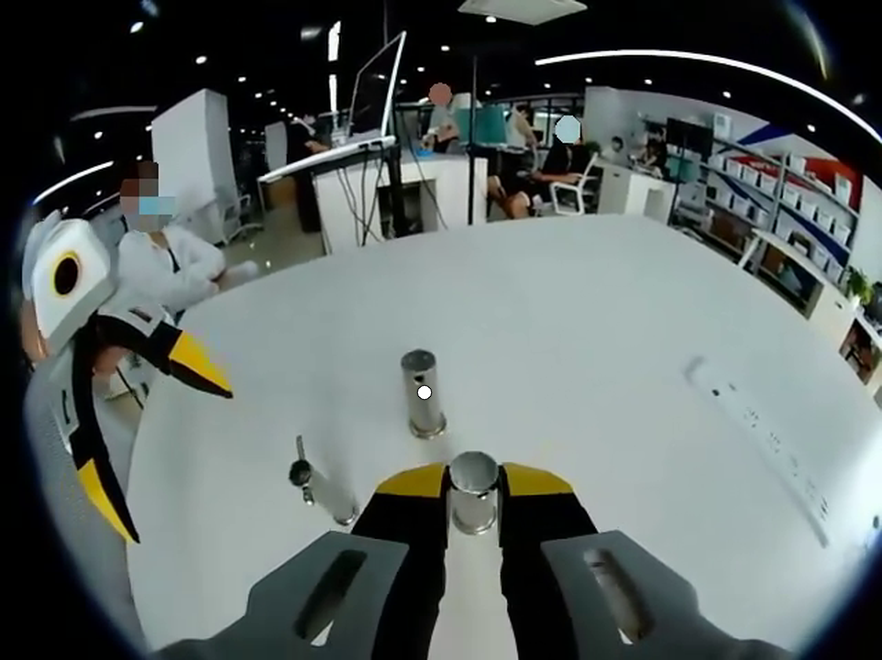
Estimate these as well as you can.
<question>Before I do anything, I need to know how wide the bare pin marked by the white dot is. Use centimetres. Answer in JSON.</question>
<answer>{"estimate_cm": 1.9}</answer>
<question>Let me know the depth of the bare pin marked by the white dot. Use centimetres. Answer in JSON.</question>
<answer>{"estimate_cm": 16.3}</answer>
